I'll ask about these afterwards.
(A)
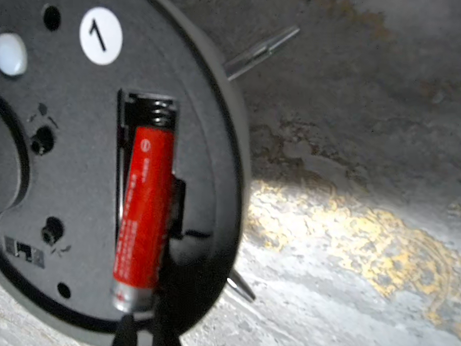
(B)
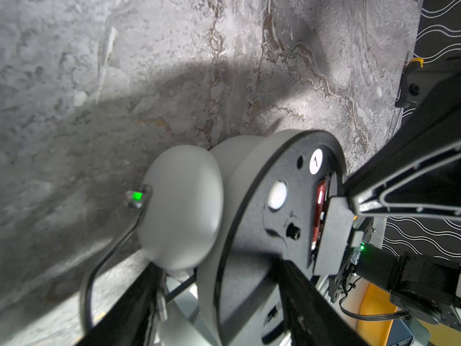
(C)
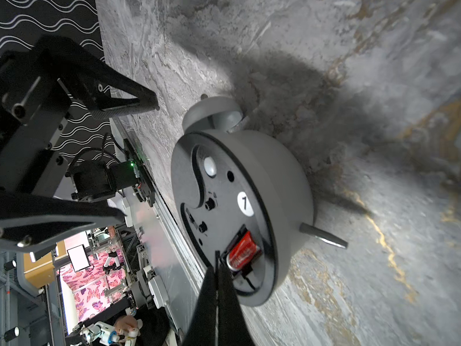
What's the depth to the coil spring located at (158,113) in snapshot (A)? 8.7 centimetres
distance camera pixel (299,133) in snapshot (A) 12.8 centimetres
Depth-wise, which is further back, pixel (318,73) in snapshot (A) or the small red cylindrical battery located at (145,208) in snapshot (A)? Pixel (318,73) in snapshot (A)
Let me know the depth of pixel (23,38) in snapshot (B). 5.7 centimetres
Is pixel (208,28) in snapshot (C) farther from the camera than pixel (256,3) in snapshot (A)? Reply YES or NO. YES
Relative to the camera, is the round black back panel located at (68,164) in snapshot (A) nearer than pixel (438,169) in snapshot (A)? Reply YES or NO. YES
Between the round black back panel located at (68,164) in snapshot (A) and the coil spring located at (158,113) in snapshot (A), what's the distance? 3.6 centimetres
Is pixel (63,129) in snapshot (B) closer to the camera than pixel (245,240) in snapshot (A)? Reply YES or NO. YES
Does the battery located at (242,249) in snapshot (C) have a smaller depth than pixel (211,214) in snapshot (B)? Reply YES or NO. NO
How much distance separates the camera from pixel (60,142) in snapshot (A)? 9.6 centimetres
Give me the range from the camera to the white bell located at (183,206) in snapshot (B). 6.7 centimetres
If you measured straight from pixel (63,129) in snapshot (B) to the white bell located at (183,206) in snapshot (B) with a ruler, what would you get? 5.3 centimetres
